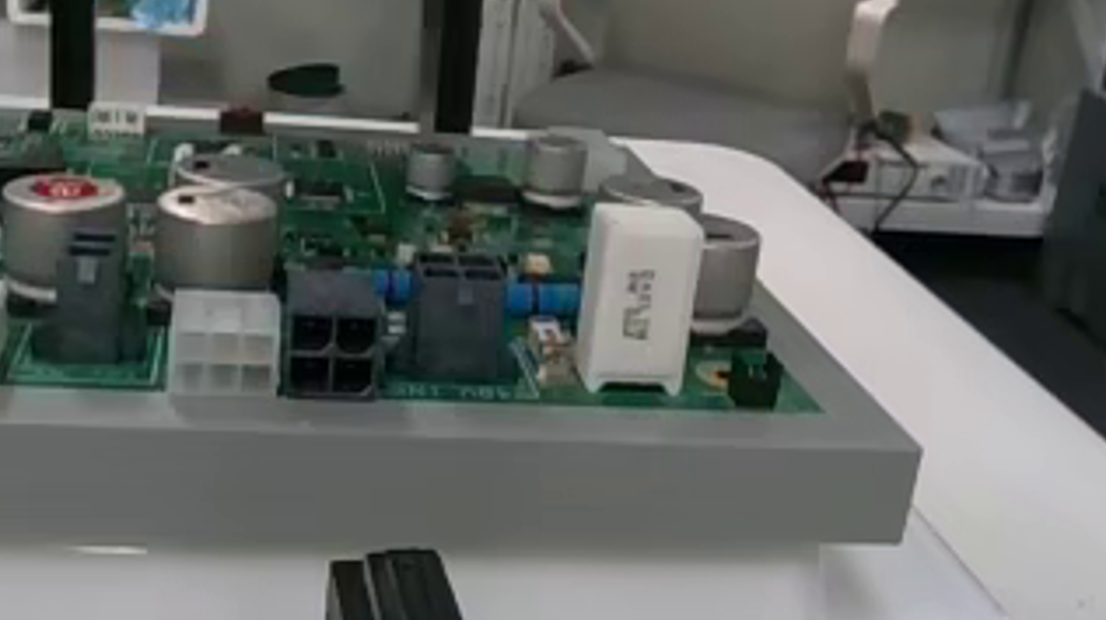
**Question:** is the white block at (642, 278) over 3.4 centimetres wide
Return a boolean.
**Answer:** False

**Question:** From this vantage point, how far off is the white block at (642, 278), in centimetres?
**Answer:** 18.8 centimetres from the camera.

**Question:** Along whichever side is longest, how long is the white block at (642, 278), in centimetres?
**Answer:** Estimated 2.5 centimetres.

